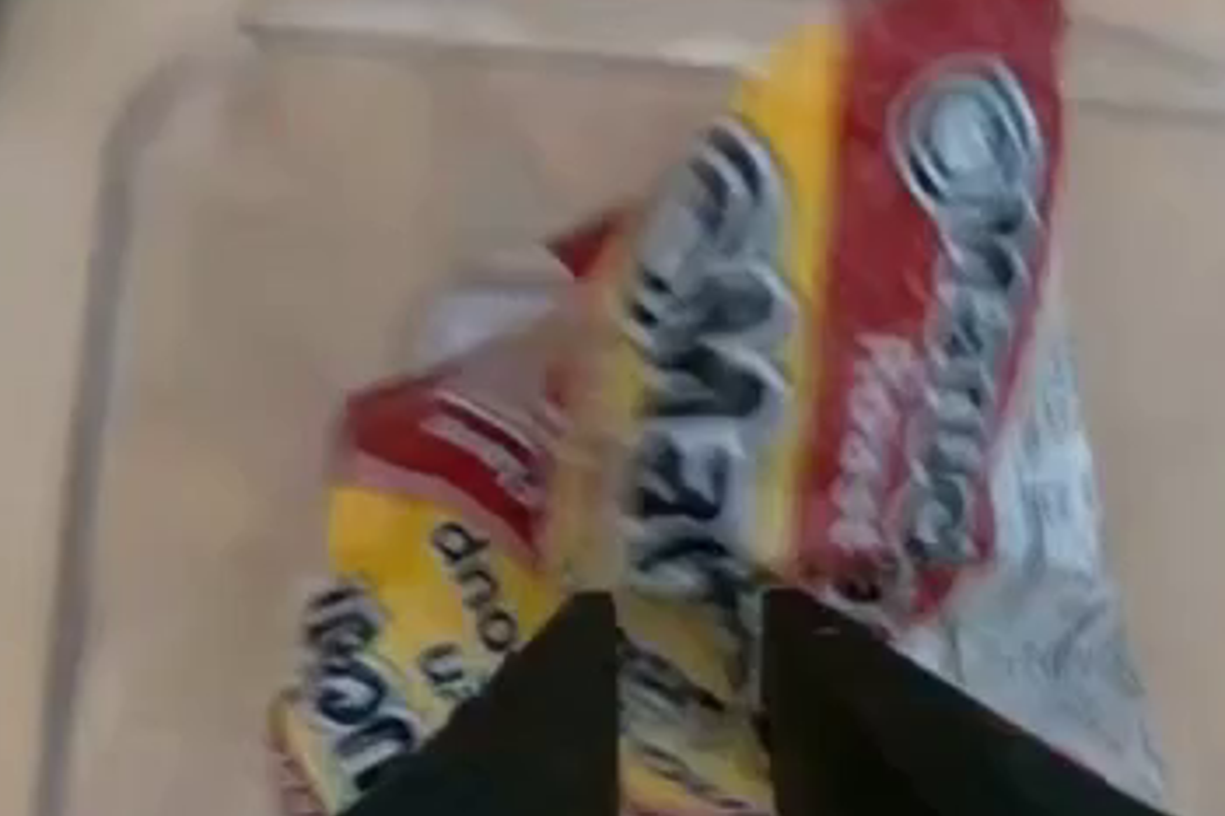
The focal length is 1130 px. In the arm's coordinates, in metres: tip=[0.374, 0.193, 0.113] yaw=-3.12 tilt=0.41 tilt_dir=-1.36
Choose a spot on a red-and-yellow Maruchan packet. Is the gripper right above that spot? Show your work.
Red-and-yellow Maruchan packet: at (831, 379)
Spot straight below the gripper: (697, 554)
Error right in the image ≈ 0.013 m
Error up in the image ≈ 0.025 m
Image right, in the arm's axes = (cos(yaw), sin(yaw)) = (cos(-3.12), sin(-3.12)) = (-1.000, -0.022)
Image up, in the arm's axes = (-sin(yaw), cos(yaw)) = (0.022, -1.000)
Move = error right × image right + error up × image up = 0.013 × (-1.000, -0.022) + 0.025 × (0.022, -1.000) = (-0.012, -0.025) m
Target = tip + move = (0.374, 0.193) + (-0.012, -0.025) = (0.362, 0.168) m
Distance to move = √((-0.012)² + (-0.025)²) = 0.028 m
Lined up (within 0.02 m)? 0.028 ≥ 0.02, so no
